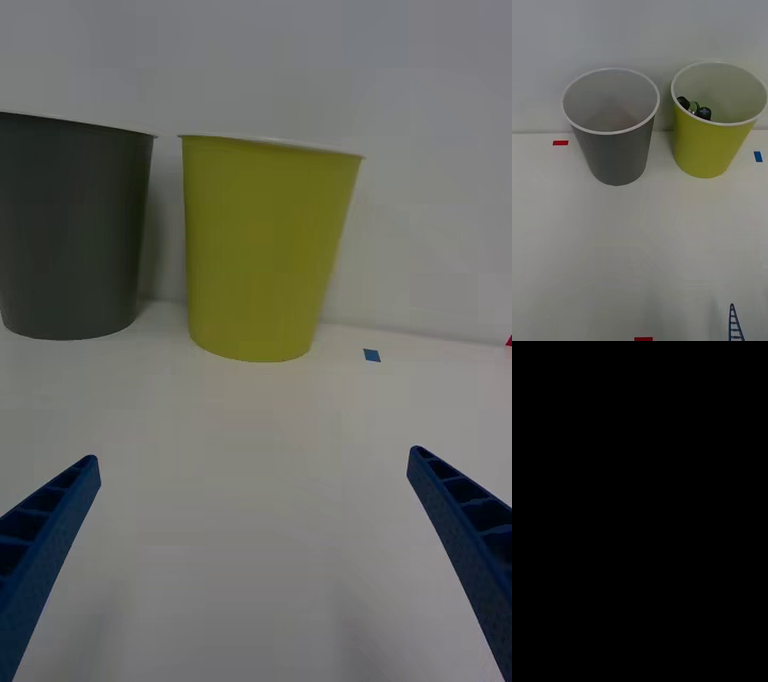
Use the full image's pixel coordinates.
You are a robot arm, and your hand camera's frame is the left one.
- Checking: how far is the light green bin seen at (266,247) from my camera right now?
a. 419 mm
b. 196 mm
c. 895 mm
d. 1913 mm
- a
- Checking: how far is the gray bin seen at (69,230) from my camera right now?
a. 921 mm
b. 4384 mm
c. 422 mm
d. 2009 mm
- c
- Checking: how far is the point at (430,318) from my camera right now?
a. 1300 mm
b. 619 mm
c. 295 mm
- b
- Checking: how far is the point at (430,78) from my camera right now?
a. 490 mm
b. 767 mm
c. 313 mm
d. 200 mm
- a
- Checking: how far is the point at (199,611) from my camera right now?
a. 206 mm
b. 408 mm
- a
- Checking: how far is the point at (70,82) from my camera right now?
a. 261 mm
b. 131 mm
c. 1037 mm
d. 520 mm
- d
